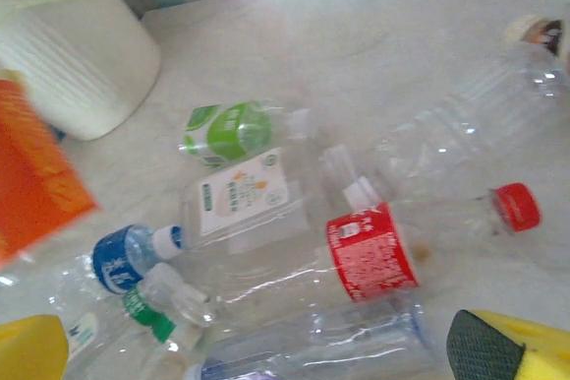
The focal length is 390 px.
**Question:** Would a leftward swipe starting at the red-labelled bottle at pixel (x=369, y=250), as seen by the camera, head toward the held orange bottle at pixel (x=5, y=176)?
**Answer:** Yes

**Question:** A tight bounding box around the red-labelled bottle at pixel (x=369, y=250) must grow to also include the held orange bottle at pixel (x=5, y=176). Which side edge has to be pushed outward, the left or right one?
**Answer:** Left

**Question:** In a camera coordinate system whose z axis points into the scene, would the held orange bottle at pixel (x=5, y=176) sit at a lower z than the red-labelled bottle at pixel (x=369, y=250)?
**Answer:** Yes

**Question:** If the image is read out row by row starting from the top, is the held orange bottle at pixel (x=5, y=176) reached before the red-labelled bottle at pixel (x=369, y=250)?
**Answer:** Yes

